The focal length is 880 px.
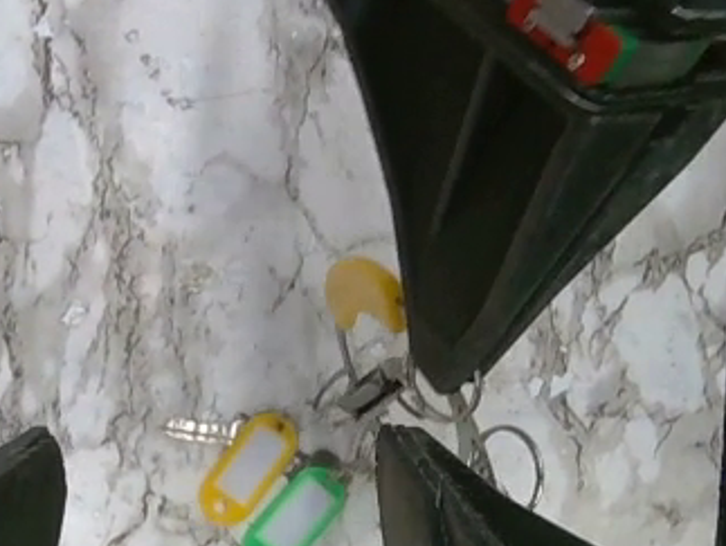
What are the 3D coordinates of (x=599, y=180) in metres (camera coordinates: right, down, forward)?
(0.040, -0.016, 0.158)

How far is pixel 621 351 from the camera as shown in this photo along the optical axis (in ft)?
1.26

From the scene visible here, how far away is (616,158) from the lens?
6.16 inches

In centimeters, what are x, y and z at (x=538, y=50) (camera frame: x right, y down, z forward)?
(2.6, -3.4, 14.1)

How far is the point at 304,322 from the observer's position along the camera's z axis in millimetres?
359

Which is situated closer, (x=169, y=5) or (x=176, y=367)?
(x=176, y=367)

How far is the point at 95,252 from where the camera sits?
0.35m

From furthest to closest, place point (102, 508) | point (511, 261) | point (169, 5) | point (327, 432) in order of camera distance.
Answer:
point (169, 5), point (327, 432), point (102, 508), point (511, 261)

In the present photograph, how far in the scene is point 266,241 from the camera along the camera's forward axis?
1.191 feet

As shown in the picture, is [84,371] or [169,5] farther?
[169,5]

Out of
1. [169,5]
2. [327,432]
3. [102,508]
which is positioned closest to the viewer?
[102,508]

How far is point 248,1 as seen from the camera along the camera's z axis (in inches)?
15.15

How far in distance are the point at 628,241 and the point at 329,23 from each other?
15.9cm

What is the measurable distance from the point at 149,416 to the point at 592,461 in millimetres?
182

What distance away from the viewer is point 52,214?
34.8cm

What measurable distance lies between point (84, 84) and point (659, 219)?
9.95 inches

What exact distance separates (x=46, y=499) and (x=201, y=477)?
8.51 inches

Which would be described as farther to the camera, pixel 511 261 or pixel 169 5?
pixel 169 5

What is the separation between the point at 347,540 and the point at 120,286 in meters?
0.14

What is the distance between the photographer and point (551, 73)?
0.14 meters

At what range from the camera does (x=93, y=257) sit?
347mm

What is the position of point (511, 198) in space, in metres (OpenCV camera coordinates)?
(0.028, -0.014, 0.173)

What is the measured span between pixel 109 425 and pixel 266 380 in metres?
0.07
